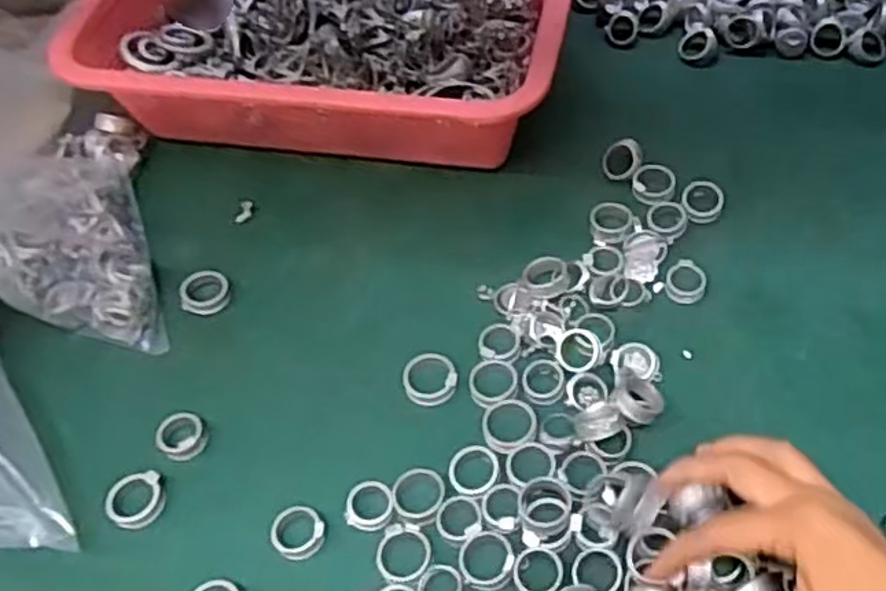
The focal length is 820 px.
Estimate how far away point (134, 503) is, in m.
0.40
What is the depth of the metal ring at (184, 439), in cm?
42.3
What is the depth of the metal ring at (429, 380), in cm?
44.3
